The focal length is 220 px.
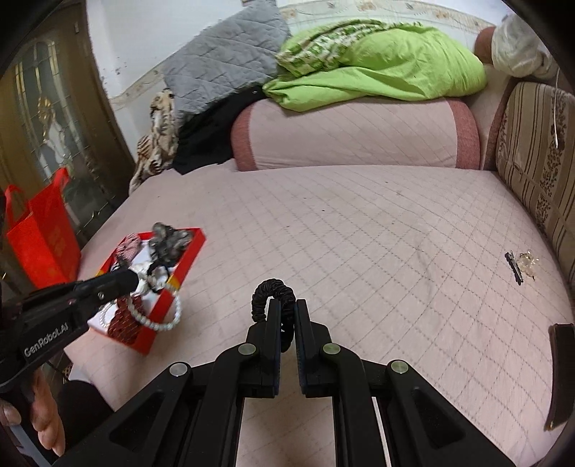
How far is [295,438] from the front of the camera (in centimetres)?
15.9

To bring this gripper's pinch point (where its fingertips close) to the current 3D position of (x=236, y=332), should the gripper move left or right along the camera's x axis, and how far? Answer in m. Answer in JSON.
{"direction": "left", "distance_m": 0.062}

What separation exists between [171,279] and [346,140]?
54.0cm

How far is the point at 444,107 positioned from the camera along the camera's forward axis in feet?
1.320

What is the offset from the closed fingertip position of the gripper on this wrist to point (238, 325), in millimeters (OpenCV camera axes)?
(-61, 66, 146)

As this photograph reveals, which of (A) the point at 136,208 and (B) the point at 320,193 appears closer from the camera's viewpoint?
(B) the point at 320,193

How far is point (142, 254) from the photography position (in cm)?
43.4

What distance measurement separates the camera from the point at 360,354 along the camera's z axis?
0.701 ft

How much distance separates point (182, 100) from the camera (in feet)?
2.164

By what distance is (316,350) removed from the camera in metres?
0.075

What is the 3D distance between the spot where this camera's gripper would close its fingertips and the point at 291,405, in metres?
0.140

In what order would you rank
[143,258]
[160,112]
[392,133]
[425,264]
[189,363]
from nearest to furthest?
1. [189,363]
2. [425,264]
3. [143,258]
4. [392,133]
5. [160,112]

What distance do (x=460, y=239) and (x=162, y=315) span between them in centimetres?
50.1

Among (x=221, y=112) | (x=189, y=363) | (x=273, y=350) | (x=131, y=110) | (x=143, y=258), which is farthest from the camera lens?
(x=131, y=110)

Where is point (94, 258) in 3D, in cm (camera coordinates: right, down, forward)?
(-60.1, 3.4, 50.7)

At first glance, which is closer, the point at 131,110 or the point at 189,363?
the point at 189,363

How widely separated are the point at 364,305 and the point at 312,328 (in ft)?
0.640

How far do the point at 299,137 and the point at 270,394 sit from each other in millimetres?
633

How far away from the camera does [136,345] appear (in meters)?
0.235

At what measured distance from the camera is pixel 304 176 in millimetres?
539

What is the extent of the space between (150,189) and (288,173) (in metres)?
0.584

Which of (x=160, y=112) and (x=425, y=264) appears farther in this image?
(x=160, y=112)

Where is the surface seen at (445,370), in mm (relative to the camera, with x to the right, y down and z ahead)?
(175, 133, 164)

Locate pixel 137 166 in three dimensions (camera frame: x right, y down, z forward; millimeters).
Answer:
(-696, -387, 829)

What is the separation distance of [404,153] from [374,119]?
0.125 m

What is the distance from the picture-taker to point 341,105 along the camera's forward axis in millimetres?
505

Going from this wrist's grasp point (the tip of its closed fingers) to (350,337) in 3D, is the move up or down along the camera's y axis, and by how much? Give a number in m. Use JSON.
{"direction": "down", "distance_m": 0.067}
